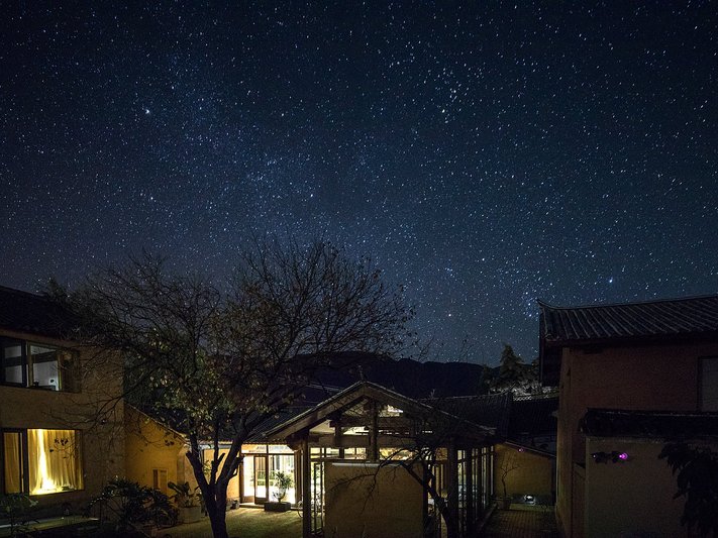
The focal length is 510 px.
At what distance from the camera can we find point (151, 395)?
16641 millimetres

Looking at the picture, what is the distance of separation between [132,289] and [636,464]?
10986 millimetres

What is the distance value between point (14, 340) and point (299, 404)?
1718 centimetres

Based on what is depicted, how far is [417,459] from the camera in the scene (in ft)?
37.6

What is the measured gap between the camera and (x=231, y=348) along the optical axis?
11662 millimetres

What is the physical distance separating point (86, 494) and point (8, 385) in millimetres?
4743

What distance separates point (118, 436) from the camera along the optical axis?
19003mm

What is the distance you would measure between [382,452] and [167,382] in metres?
9.33

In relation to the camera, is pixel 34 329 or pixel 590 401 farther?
pixel 34 329

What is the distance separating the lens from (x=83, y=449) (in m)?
17.5

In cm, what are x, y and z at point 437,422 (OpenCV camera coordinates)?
(183, 356, 1177)

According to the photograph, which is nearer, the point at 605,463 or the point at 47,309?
the point at 605,463

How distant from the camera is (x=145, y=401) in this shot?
1685 centimetres

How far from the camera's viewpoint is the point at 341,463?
49.6 feet

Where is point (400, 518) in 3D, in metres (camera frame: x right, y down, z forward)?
(1.17, 7.04, 14.34)

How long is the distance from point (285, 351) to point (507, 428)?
1436cm

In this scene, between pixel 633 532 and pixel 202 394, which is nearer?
pixel 633 532

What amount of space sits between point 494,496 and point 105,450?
52.4 ft

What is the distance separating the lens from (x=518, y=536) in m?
16.3

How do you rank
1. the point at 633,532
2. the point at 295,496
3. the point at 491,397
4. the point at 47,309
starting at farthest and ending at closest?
1. the point at 491,397
2. the point at 295,496
3. the point at 47,309
4. the point at 633,532

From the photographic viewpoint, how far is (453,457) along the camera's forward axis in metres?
13.0

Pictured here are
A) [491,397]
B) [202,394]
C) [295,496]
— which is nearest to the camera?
[202,394]

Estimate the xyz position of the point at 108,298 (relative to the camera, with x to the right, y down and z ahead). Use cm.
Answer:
(-587, 69, 1210)
